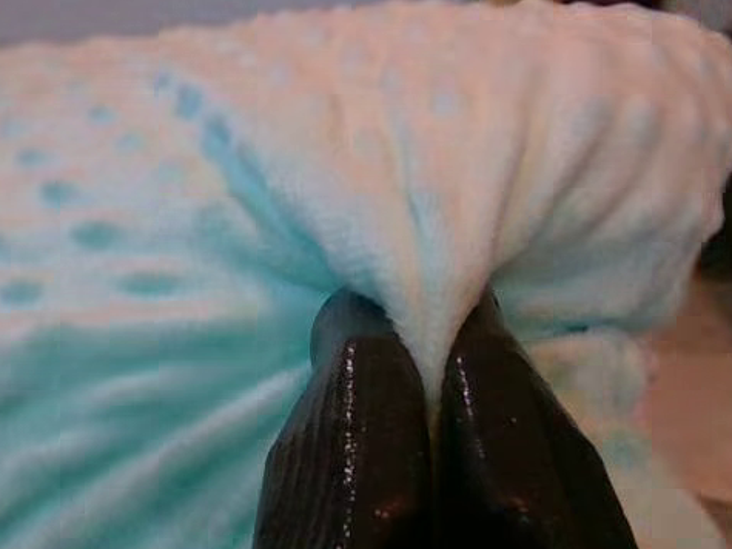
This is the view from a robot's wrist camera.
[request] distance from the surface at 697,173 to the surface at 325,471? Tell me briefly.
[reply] Looks like 0.107 m.
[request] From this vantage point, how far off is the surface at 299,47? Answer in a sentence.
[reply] The camera is 0.154 m from the surface at 299,47.
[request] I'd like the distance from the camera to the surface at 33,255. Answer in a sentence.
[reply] It's about 0.107 m away.
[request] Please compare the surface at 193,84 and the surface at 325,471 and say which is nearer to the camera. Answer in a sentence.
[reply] The nearer one is the surface at 325,471.
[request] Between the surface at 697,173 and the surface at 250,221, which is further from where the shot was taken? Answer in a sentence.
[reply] It's the surface at 697,173.
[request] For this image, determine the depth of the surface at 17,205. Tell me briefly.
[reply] Looks like 0.117 m.
